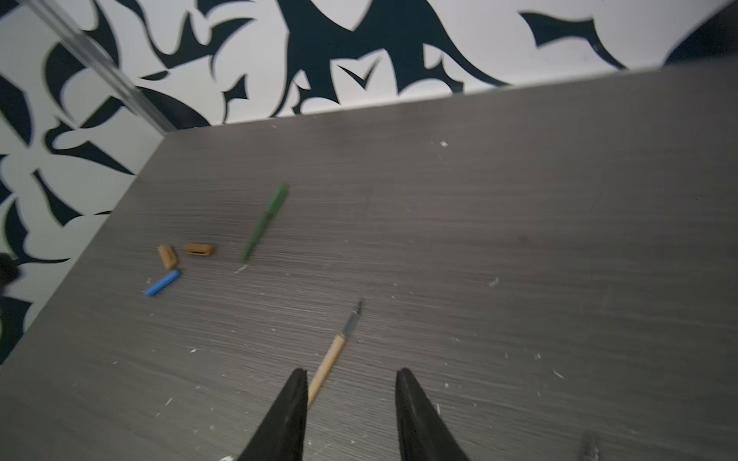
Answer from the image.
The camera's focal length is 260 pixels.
**Find the depth of the tan pen at pixel (329, 361).**
Maybe 283 millimetres.

**Find the depth of the blue cap at pixel (162, 282).**
Maybe 420 millimetres.

**Need the left-right offset of the tan pen at pixel (329, 361) wrt the fingertips.**
Roughly 22 millimetres to the left.

**Is the blue cap at pixel (162, 282) on the gripper's right or left side?**
Left.

